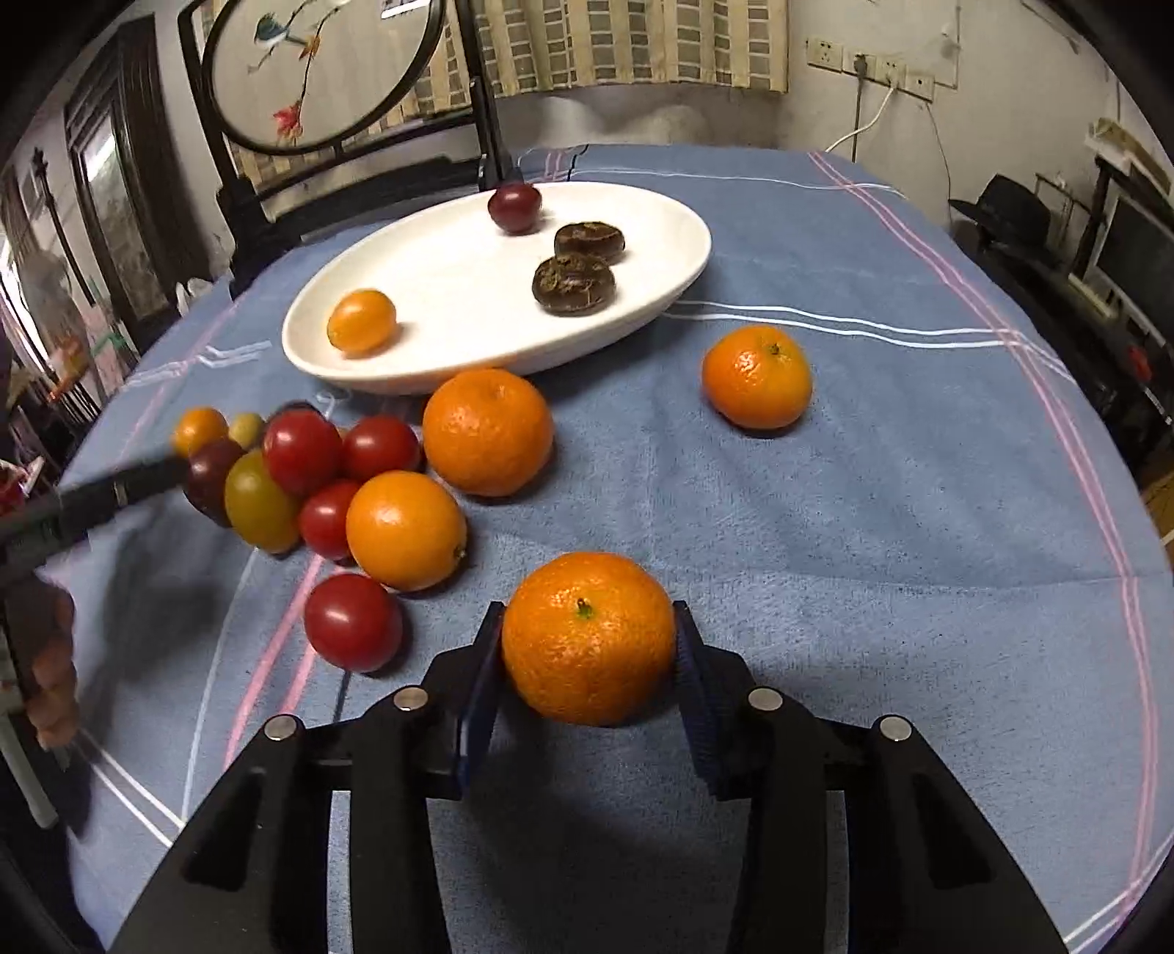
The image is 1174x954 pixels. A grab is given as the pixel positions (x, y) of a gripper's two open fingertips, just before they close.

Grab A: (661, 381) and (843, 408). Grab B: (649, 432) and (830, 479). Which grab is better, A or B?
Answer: A

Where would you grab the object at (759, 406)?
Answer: [[675, 373], [833, 412]]

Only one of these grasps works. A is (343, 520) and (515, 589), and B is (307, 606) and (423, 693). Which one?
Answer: B

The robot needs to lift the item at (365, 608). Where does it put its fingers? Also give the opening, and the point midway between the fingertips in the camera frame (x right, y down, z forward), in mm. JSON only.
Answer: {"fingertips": [[300, 605], [509, 536]], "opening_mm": 80, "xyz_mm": [-63, 24, 135]}

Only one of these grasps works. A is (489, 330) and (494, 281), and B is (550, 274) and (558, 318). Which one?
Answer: B

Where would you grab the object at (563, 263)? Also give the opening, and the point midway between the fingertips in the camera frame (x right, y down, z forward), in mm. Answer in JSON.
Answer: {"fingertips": [[519, 302], [627, 283]], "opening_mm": 57, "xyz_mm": [-9, -108, 218]}

